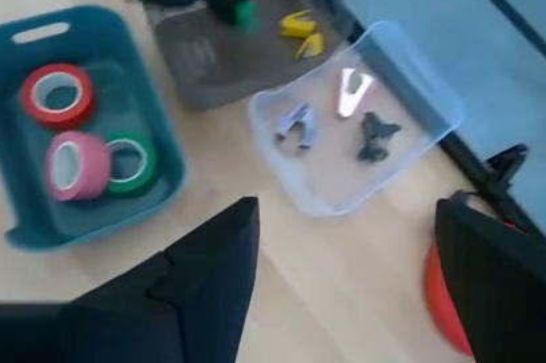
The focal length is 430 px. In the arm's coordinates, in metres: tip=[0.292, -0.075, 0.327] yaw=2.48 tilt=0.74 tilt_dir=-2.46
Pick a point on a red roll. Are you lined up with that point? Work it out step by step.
Red roll: at (56, 76)
Where the gripper would land, going straight down: (251, 281)
Gap right in the picture: about -0.201 m
Gap up in the picture: about 0.187 m
Picture right, in the arm's axes = (cos(yaw), sin(yaw)) = (cos(2.48), sin(2.48)) = (-0.789, 0.614)
Picture up, in the arm's axes = (-sin(yaw), cos(yaw)) = (-0.614, -0.789)
Move = gap right * picture right + gap up * picture up = -0.201 * (-0.789, 0.614) + 0.187 * (-0.614, -0.789) = (0.044, -0.271) m
Goal = tip + move = (0.292, -0.075) + (0.044, -0.271) = (0.336, -0.346) m
Length of the move = sqrt(0.044^2 + (-0.271)^2) = 0.275 m
Lined up (within 0.02 m)? 0.275 >= 0.02, so no
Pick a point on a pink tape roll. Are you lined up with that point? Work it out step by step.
Pink tape roll: at (77, 153)
Where the gripper would land, going straight down: (251, 281)
Gap right in the picture: about -0.160 m
Gap up in the picture: about 0.103 m
Picture right, in the arm's axes = (cos(yaw), sin(yaw)) = (cos(2.48), sin(2.48)) = (-0.789, 0.614)
Picture up, in the arm's axes = (-sin(yaw), cos(yaw)) = (-0.614, -0.789)
Move = gap right * picture right + gap up * picture up = -0.160 * (-0.789, 0.614) + 0.103 * (-0.614, -0.789) = (0.063, -0.180) m
Goal = tip + move = (0.292, -0.075) + (0.063, -0.180) = (0.355, -0.255) m
Length of the move = sqrt(0.063^2 + (-0.180)^2) = 0.191 m
Lined up (within 0.02 m)? 0.191 >= 0.02, so no
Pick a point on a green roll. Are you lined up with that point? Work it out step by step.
Green roll: at (124, 140)
Where the gripper would land, going straight down: (251, 281)
Gap right in the picture: about -0.130 m
Gap up in the picture: about 0.128 m
Picture right, in the arm's axes = (cos(yaw), sin(yaw)) = (cos(2.48), sin(2.48)) = (-0.789, 0.614)
Picture up, in the arm's axes = (-sin(yaw), cos(yaw)) = (-0.614, -0.789)
Move = gap right * picture right + gap up * picture up = -0.130 * (-0.789, 0.614) + 0.128 * (-0.614, -0.789) = (0.024, -0.181) m
Goal = tip + move = (0.292, -0.075) + (0.024, -0.181) = (0.316, -0.256) m
Length of the move = sqrt(0.024^2 + (-0.181)^2) = 0.183 m
Lined up (within 0.02 m)? 0.183 >= 0.02, so no
